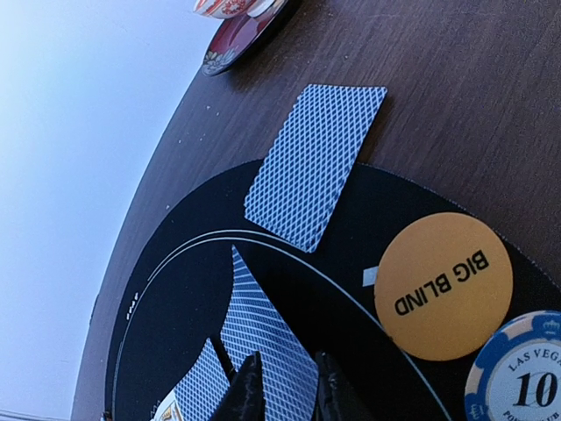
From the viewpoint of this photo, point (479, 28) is 0.101 meters away.
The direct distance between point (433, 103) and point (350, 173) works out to 0.049 meters.
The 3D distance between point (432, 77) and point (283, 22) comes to 0.187 meters.
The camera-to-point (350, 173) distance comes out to 0.130 meters.
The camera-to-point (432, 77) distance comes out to 0.115 meters.
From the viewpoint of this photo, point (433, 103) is 0.112 meters away.
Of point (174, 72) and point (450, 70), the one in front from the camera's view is point (450, 70).
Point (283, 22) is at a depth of 0.245 meters.
